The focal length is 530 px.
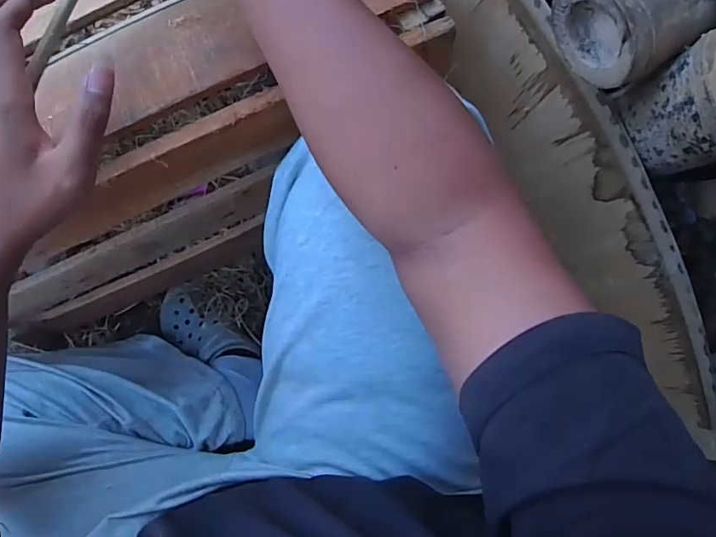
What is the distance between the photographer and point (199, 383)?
567mm

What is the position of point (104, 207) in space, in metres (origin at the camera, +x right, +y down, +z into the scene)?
(-0.199, -0.044, 0.377)

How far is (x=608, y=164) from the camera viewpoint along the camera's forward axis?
1.299 feet

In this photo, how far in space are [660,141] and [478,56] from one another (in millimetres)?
213

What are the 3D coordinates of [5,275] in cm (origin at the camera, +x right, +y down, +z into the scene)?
(-19.6, 1.2, 24.9)

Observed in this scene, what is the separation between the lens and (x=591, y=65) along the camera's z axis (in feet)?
1.06

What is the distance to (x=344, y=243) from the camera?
13.87 inches

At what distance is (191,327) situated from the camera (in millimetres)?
680

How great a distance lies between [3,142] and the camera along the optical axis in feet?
0.71

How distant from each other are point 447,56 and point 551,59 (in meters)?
0.09

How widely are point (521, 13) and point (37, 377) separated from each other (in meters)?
0.58

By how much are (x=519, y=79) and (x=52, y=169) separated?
15.57 inches

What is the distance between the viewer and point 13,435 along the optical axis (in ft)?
1.35

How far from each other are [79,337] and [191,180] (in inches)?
16.65

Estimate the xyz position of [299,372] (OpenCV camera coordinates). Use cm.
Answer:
(-4.4, 8.3, 40.8)

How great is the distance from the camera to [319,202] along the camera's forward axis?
362 mm

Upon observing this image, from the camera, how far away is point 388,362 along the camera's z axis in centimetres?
36.2
